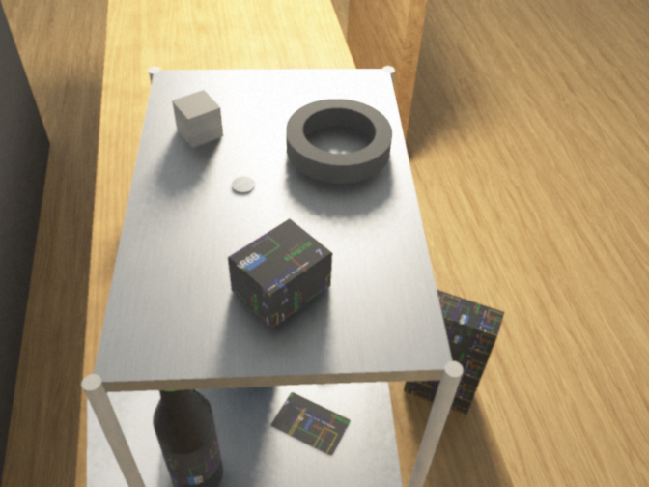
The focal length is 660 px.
### Please determine how far apart the coin seen at [243, 185] and the surface at [260, 281] are.
Options: 9.5 centimeters | 16.5 centimeters | 3.2 centimeters | 5.5 centimeters
16.5 centimeters

### What's the length of the vector from the cube seen at [198, 118] to the card seen at [311, 423]?
Options: 20.1 centimeters | 39.6 centimeters
39.6 centimeters

### i need the depth for the surface at [257, 254]
Options: 128.7 centimeters | 83.3 centimeters | 34.9 centimeters | 53.9 centimeters
53.9 centimeters

